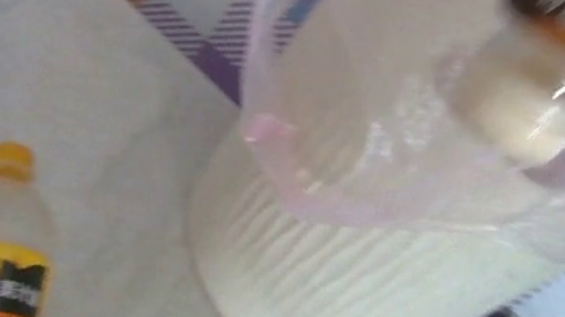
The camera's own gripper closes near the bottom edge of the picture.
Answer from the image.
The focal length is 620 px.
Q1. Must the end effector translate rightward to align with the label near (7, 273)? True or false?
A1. false

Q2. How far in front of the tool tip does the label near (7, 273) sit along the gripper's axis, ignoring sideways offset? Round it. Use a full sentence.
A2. The forward distance from the fingertips along the gripper's pointing direction to the label near (7, 273) is 0.17 metres.

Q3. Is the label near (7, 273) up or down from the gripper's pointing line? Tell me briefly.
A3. The gripper should go down.

